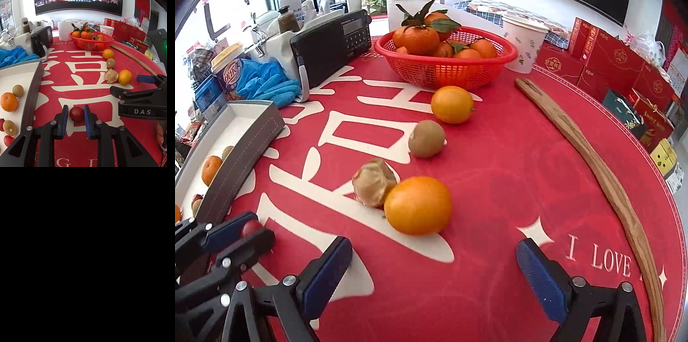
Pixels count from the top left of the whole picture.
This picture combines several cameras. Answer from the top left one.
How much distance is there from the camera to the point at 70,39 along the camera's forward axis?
0.334 metres

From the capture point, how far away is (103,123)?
74 mm

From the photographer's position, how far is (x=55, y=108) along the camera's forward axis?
124mm

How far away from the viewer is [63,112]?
9.5 cm

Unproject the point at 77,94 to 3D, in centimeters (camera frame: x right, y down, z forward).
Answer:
(-1.0, 2.1, 14.6)

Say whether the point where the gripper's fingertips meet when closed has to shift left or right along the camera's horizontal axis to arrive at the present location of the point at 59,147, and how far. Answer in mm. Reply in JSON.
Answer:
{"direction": "left", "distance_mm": 19}

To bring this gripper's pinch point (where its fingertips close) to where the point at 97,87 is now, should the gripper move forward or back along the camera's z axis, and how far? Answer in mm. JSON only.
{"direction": "forward", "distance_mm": 32}

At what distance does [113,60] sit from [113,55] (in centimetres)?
3.9

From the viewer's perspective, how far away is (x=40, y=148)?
3.7cm

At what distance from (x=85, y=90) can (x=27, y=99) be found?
0.341 ft

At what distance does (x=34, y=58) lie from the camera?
0.192m

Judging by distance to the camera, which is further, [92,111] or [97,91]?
[97,91]

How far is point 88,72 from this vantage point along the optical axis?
188 mm

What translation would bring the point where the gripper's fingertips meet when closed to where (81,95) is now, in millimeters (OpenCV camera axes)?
(9, -20, 17)

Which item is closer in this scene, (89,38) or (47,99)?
(47,99)

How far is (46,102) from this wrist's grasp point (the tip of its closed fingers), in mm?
53

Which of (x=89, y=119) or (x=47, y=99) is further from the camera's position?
(x=47, y=99)

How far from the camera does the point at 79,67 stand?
0.650 feet

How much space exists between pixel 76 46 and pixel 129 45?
45.19 inches

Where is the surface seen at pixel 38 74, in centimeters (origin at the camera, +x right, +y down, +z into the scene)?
(-9.0, -2.0, 14.1)

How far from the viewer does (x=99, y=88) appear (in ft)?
0.522

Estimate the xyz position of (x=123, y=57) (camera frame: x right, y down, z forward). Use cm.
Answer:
(15.5, -10.2, 26.4)

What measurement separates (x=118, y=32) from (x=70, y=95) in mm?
1438

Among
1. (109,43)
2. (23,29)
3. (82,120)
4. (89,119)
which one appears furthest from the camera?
(109,43)

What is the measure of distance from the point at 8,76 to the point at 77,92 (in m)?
0.217

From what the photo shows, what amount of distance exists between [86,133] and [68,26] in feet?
1.247

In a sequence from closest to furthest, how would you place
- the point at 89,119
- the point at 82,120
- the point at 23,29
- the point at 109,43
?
the point at 89,119
the point at 82,120
the point at 23,29
the point at 109,43
